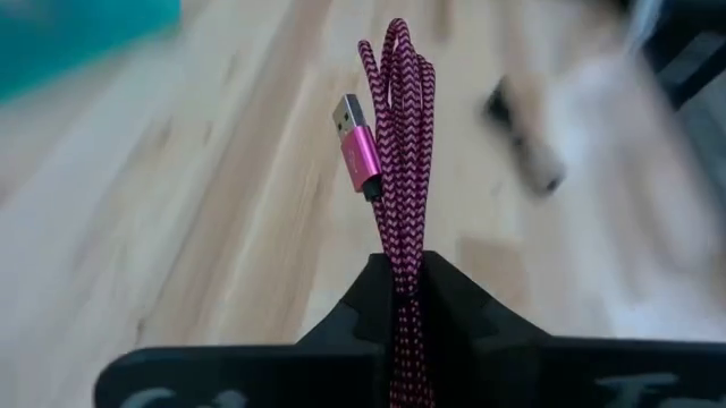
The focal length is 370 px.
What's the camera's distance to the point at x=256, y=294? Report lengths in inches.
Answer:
7.9 in.
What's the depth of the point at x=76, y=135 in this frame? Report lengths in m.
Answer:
0.233 m.
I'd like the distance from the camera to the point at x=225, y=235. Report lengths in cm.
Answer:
21.5 cm.
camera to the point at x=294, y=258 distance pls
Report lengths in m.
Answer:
0.215 m.
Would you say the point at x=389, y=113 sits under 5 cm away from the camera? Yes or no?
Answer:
No.
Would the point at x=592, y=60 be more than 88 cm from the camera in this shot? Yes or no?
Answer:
No.
